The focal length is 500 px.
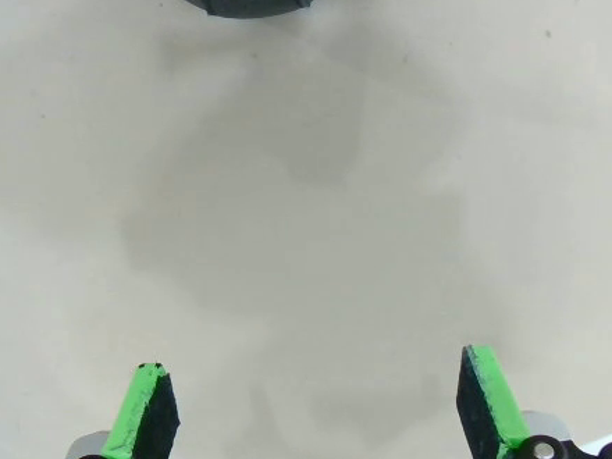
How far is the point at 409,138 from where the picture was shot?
0.213 meters

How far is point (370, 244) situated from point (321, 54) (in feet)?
0.290

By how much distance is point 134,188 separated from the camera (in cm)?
21.8

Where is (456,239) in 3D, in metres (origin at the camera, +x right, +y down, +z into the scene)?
(0.072, 0.005, 0.233)

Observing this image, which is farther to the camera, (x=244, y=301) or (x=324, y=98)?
(x=244, y=301)

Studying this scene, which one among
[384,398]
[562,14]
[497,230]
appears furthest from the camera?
[384,398]

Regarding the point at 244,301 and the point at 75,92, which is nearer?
the point at 75,92

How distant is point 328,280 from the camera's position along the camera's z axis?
239 mm

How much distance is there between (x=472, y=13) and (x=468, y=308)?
144 millimetres

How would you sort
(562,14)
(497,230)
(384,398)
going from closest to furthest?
(562,14)
(497,230)
(384,398)

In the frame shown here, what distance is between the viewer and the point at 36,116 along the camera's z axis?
0.663 feet

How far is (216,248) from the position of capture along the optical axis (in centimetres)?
23.1

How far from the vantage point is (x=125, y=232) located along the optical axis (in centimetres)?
22.6

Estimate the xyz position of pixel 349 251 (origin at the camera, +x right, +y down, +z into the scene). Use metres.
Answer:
(0.020, 0.010, 0.233)

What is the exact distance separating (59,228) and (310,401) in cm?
16.1

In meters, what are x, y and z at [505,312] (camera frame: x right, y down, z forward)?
(0.105, 0.043, 0.250)

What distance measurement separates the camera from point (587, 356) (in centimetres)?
26.6

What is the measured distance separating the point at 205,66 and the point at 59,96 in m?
0.068

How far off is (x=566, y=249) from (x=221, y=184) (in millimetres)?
175

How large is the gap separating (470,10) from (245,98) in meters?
0.102

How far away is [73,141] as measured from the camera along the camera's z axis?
0.682ft

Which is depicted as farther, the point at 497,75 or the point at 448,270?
the point at 448,270

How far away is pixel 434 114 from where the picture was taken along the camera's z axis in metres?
0.209
